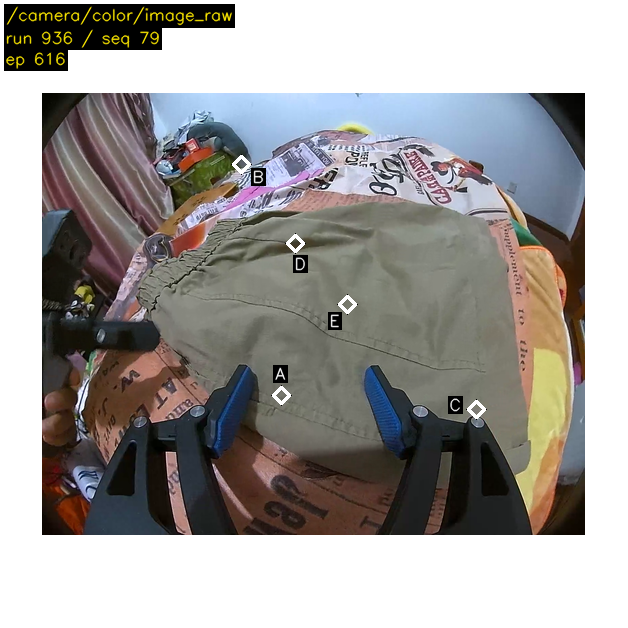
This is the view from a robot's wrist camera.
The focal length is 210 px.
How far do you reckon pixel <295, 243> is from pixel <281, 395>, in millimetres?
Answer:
147 millimetres.
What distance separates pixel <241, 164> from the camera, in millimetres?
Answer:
1391 millimetres.
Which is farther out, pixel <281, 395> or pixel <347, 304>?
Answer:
Pixel <347, 304>.
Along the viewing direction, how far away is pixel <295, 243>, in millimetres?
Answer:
199 millimetres.
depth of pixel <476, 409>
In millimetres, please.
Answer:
92 millimetres.
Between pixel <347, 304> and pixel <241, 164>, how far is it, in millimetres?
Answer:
1917 millimetres.
